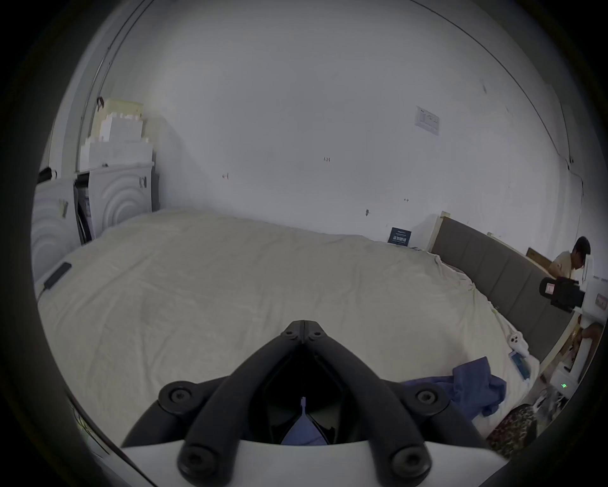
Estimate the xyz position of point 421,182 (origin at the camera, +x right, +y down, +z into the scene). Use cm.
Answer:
(83.8, -44.0, 105.8)

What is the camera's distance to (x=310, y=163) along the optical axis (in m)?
1.042

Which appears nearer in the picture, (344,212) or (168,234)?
(168,234)

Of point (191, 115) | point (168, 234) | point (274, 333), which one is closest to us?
point (274, 333)

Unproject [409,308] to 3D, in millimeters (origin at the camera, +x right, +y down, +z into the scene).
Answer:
(359, 219, 520)

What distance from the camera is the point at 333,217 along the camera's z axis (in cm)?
116.7

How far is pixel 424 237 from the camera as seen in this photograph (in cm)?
121.0

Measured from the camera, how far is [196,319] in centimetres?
33.9

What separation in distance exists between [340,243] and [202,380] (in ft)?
2.876

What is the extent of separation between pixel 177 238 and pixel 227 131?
0.775 m

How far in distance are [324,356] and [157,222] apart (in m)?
1.070

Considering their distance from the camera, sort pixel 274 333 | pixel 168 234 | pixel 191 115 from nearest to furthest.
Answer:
pixel 274 333 → pixel 168 234 → pixel 191 115

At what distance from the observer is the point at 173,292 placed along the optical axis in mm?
385

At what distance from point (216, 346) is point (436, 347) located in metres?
0.563

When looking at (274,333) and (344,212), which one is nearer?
(274,333)

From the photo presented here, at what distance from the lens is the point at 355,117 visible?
0.922 meters

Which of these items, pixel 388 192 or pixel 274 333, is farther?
pixel 388 192

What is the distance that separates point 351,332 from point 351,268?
338 mm

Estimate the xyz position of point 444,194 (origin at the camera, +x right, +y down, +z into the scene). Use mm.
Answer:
(1083, -380, 1079)

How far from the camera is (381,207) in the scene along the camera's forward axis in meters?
1.137

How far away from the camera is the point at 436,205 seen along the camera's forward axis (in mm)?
1113

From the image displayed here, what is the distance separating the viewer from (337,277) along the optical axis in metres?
0.634

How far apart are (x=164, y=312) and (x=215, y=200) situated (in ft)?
3.182
